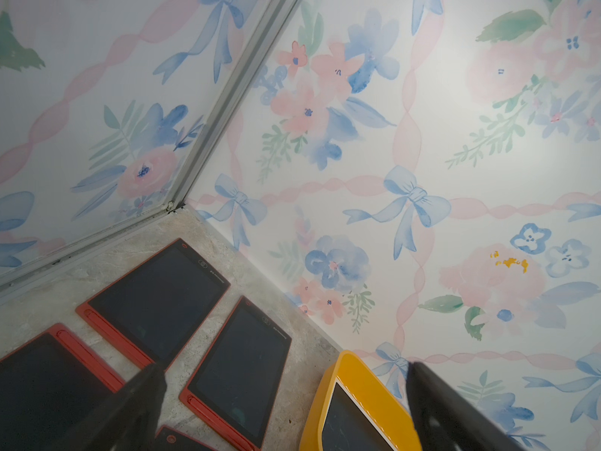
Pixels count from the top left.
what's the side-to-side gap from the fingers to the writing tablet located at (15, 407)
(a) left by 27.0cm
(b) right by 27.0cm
a
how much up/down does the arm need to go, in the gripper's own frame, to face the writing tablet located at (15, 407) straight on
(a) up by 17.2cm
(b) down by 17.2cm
b
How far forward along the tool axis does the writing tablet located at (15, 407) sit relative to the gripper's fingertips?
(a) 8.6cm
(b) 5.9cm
a
